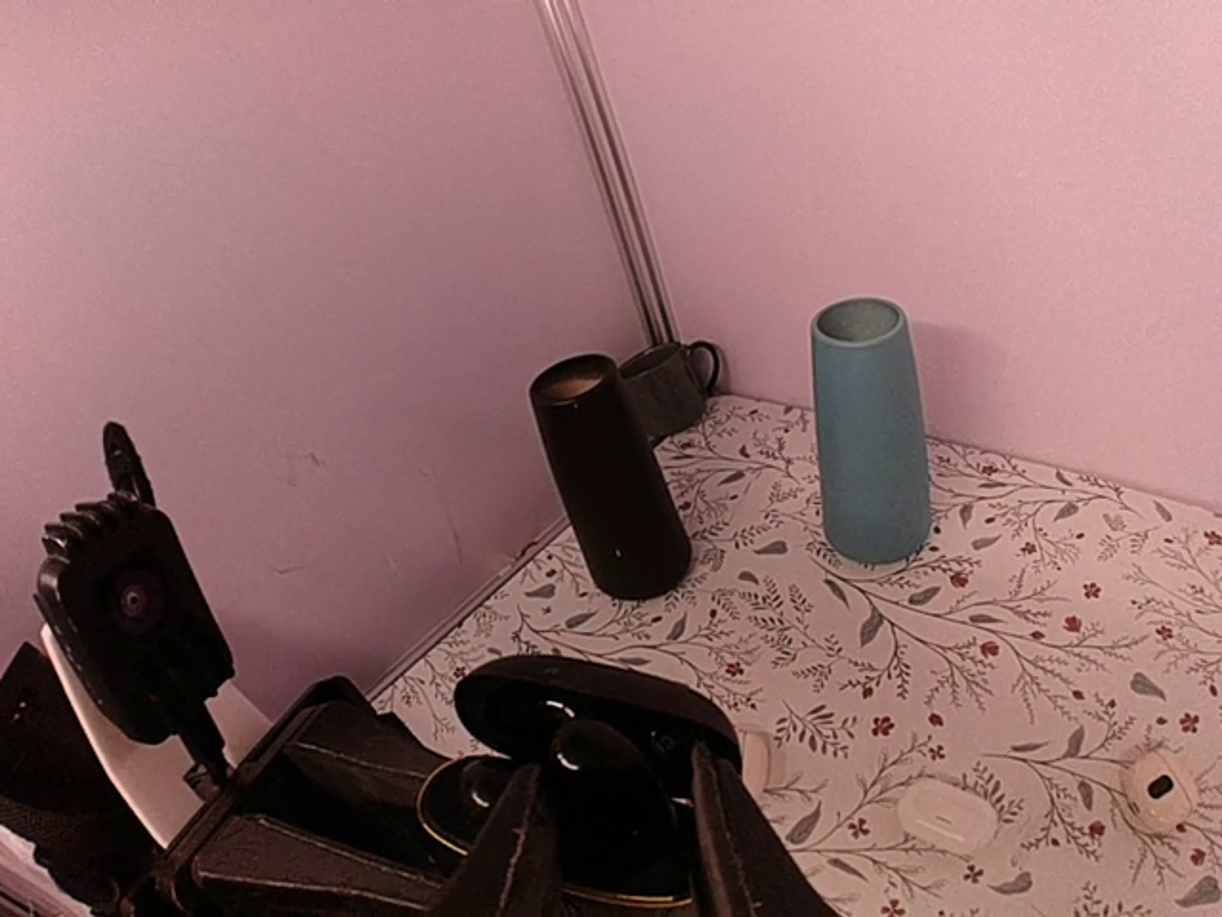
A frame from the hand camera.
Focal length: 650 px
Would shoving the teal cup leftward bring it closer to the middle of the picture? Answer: yes
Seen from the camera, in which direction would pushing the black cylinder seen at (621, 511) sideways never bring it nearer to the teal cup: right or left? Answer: left
